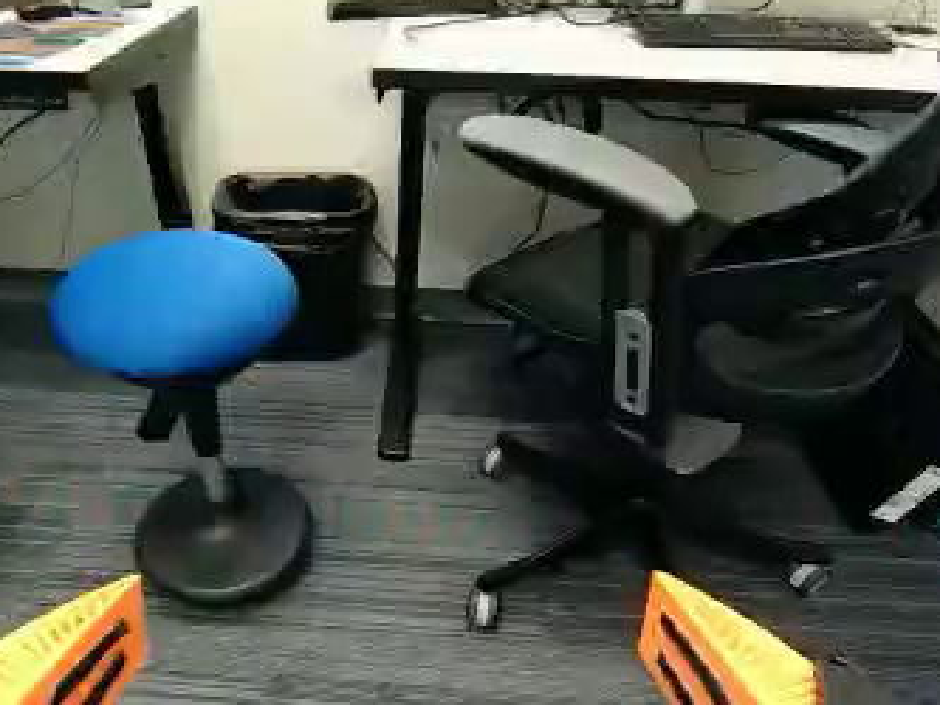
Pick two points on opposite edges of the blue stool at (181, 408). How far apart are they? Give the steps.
Real size ≈ 58.8 cm
Edge pixels: (170, 231), (193, 600)
Apparent size = √((193 − 170)² + (600 − 231)²) = 370 px
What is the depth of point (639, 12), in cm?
128.8
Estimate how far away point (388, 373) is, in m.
1.61
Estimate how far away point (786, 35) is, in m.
1.15
